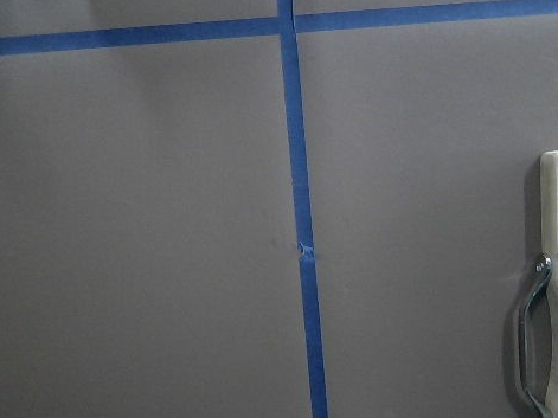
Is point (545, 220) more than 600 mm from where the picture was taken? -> No
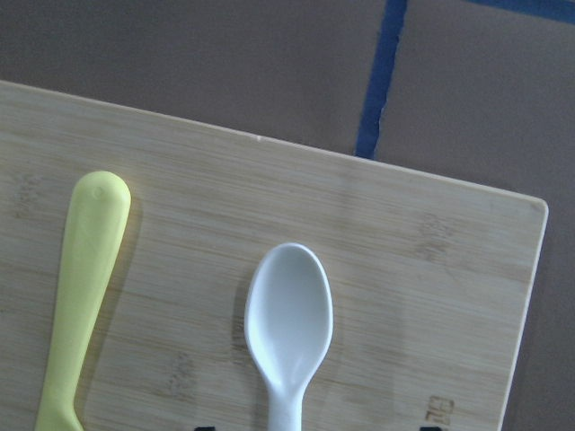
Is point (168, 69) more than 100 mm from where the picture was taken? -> Yes
